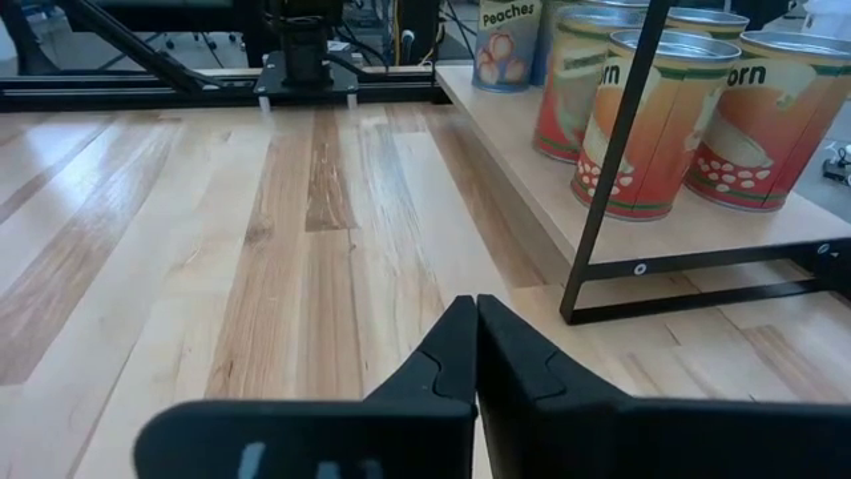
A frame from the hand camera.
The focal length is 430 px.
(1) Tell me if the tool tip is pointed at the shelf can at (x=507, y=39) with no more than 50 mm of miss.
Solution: no
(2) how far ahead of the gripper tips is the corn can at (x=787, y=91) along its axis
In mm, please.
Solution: 167 mm more.
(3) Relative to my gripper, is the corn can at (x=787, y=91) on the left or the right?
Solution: I'd say right.
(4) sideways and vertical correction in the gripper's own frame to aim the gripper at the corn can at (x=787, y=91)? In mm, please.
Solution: Move the gripper 196 mm right and 51 mm up.
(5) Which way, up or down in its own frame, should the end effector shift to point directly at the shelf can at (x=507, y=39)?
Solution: Go up.
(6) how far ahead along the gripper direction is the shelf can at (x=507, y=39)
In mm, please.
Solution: Around 395 mm to go.
